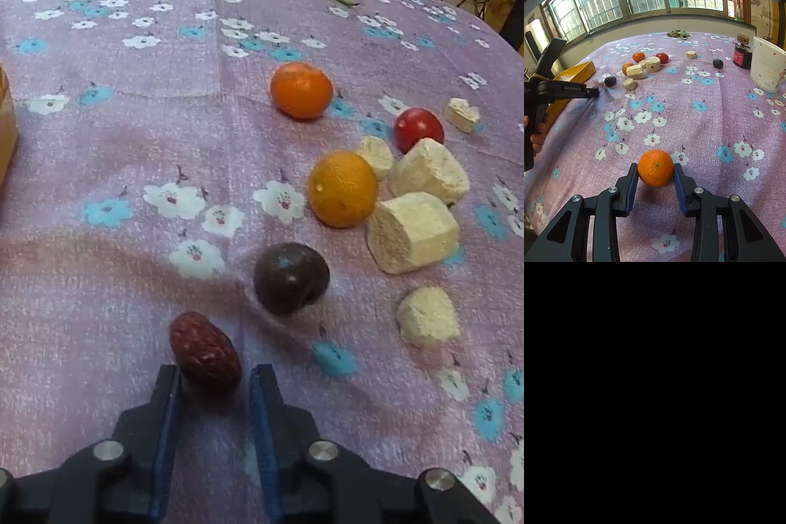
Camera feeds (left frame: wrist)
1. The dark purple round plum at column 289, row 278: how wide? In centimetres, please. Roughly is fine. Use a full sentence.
The dark purple round plum at column 289, row 278 measures 3 cm across.
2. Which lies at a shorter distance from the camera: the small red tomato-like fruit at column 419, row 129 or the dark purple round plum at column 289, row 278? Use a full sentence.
Depth-wise, of the small red tomato-like fruit at column 419, row 129 and the dark purple round plum at column 289, row 278, the nearer is the dark purple round plum.
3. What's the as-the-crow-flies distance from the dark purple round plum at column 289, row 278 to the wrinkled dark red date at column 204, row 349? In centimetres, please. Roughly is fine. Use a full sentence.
The straight-line distance between the dark purple round plum at column 289, row 278 and the wrinkled dark red date at column 204, row 349 is 4 cm.
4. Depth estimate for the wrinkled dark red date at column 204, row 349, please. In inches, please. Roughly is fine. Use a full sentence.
The distance from the camera to the wrinkled dark red date at column 204, row 349 is 5 in.
